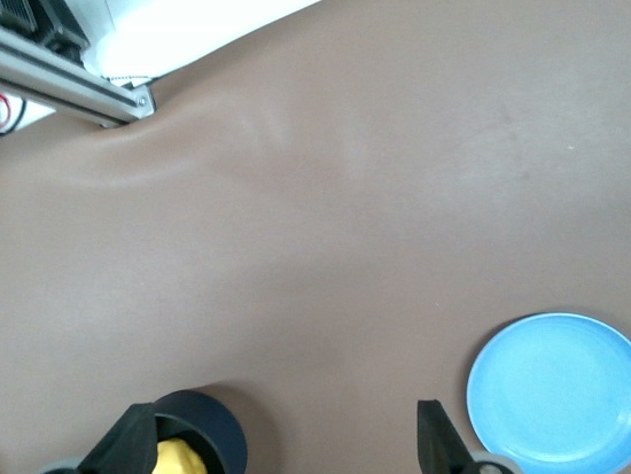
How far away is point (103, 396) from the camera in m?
0.624

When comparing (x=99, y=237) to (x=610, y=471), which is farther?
(x=99, y=237)

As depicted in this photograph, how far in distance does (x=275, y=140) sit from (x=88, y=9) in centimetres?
30.2

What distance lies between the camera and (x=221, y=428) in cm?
54.0

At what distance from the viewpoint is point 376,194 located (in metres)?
0.543

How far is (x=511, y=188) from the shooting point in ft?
1.689

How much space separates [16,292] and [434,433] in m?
0.697

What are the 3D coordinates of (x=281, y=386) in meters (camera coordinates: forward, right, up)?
(0.578, -0.044, -0.196)

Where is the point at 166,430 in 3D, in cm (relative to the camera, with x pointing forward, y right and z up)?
(60.5, -20.5, -26.8)

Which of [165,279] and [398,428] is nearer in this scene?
[398,428]

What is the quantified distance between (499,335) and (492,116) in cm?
25.3

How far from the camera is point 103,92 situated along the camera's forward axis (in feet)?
1.613

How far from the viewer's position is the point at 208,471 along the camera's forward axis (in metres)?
0.595

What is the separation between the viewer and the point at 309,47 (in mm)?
546

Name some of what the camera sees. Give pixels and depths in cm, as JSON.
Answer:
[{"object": "pot", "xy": [216, 435], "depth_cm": 51.8}]

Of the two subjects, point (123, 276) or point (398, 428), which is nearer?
point (398, 428)

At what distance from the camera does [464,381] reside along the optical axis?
53.5 cm

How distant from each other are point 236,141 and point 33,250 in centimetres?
34.0
